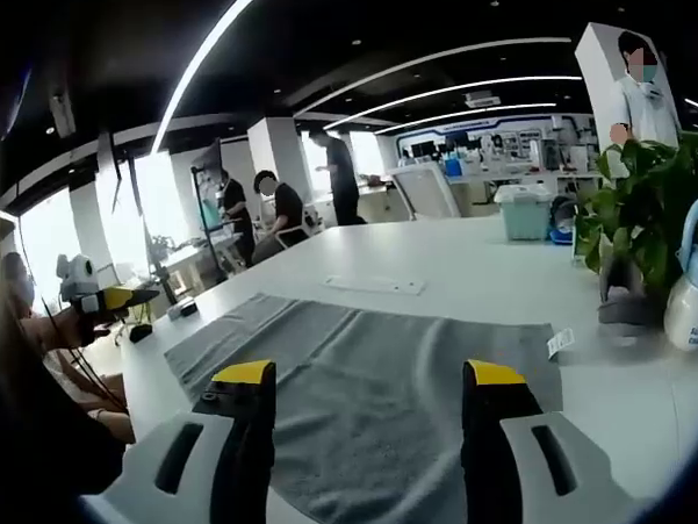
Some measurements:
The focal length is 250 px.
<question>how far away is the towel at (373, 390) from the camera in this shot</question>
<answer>Measured from the camera, the towel at (373, 390) is 27.4 centimetres away.</answer>
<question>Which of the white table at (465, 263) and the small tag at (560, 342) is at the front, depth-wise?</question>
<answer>Of the white table at (465, 263) and the small tag at (560, 342), the one in front from the camera's view is the small tag.</answer>
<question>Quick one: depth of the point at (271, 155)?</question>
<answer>The distance from the camera to the point at (271, 155) is 411.1 centimetres.</answer>
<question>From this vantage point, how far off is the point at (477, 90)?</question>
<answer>From where the picture was taken, the point at (477, 90) is about 417.4 centimetres away.</answer>
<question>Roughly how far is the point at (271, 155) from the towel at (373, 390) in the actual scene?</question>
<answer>Measured point to point, the point at (271, 155) and the towel at (373, 390) are 463.3 centimetres apart.</answer>
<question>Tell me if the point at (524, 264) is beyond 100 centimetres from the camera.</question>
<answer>no</answer>
